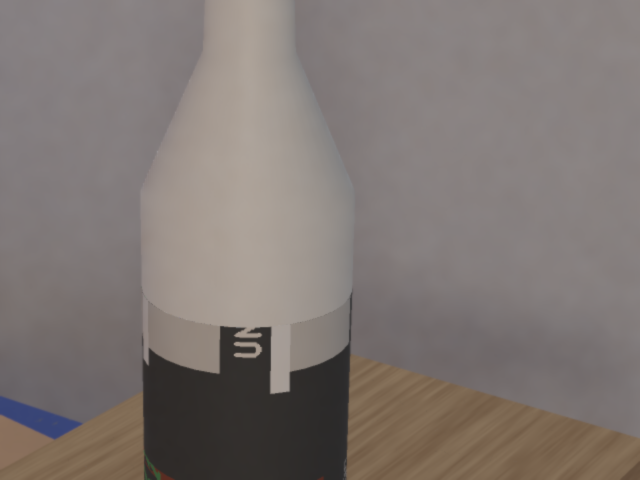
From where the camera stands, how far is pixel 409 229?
1348 mm

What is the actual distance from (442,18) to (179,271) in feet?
2.358

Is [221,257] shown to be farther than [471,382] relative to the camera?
No

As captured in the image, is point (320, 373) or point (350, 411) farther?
point (350, 411)

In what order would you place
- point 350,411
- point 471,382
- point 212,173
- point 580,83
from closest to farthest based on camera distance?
point 212,173, point 350,411, point 580,83, point 471,382

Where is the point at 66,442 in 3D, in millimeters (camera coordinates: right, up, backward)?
(-122, -97, -835)

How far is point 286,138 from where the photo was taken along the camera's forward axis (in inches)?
23.08

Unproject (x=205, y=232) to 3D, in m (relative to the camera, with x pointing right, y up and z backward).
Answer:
(-0.038, 0.003, -0.584)

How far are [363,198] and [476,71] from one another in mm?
149

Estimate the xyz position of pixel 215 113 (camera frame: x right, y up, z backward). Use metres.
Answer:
(-0.035, 0.043, -0.585)

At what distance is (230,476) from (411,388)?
296 mm

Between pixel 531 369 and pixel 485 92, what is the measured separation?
0.708 ft

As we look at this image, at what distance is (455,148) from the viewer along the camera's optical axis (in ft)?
4.279

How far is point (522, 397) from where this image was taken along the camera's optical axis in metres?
1.337

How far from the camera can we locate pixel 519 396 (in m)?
1.338

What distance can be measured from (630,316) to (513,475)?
475 mm

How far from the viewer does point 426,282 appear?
1.354 m

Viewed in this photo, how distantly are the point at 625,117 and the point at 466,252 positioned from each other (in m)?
0.174

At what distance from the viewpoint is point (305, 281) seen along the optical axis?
1.952 ft

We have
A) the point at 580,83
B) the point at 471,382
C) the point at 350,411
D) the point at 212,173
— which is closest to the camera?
the point at 212,173

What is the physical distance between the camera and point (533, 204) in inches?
50.48

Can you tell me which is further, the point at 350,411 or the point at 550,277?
the point at 550,277

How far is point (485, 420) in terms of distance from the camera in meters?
0.867
